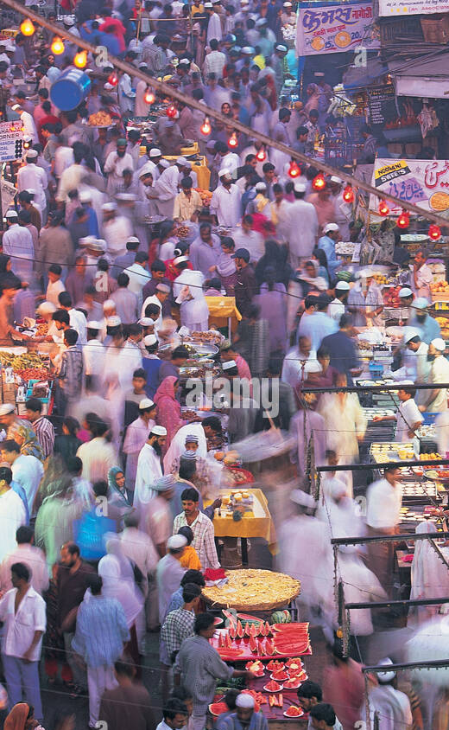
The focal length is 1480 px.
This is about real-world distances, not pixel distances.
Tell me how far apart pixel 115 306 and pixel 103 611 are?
5762 millimetres

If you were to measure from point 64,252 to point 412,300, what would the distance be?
12.5 feet

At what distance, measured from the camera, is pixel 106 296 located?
49.2 feet

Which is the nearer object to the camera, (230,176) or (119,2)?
(230,176)

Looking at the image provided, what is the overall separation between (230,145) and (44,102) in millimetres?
2630

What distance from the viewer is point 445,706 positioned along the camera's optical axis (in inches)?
349

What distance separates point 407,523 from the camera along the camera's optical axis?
1164 cm

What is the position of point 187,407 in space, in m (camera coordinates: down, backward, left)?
(0.39, -13.62, 0.34)

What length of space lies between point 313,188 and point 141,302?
3638 millimetres

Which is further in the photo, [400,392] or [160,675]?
[400,392]

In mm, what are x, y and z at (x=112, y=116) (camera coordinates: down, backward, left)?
(-3255, -19559, 1468)

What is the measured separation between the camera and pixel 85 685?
32.4 ft

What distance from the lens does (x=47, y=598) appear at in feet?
33.4

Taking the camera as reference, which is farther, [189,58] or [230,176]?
[189,58]

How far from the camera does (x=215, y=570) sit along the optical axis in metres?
10.8

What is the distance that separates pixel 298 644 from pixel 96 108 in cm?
1172

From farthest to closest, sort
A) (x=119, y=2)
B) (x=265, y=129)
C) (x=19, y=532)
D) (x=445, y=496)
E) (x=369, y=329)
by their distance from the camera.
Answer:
(x=119, y=2)
(x=265, y=129)
(x=369, y=329)
(x=445, y=496)
(x=19, y=532)

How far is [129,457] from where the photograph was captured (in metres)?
12.0

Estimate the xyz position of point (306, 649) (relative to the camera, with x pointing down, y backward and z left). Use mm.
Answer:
(1901, -9785, -545)

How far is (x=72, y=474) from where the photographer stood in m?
11.0

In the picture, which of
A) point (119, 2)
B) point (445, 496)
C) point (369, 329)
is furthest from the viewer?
point (119, 2)

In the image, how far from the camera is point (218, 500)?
463 inches

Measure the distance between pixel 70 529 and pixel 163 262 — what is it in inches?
229
